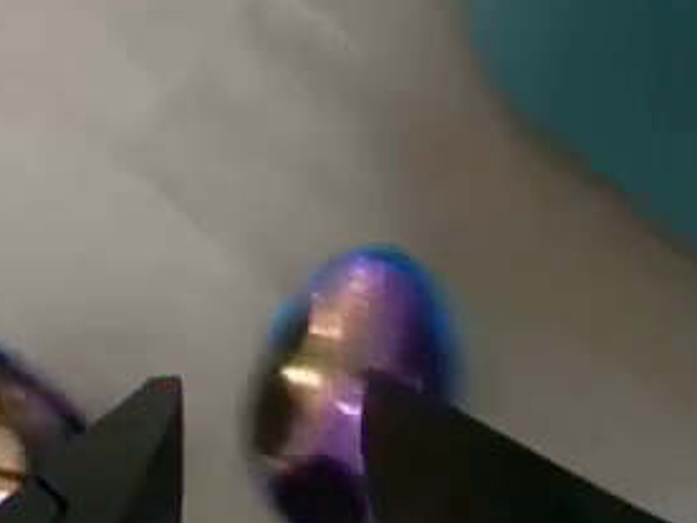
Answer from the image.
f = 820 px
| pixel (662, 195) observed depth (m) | 0.157 |
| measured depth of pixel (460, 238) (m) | 0.156 |
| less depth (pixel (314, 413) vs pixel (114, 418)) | pixel (114, 418) |
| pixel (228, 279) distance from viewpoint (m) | 0.154 |
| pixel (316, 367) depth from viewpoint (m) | 0.142 |
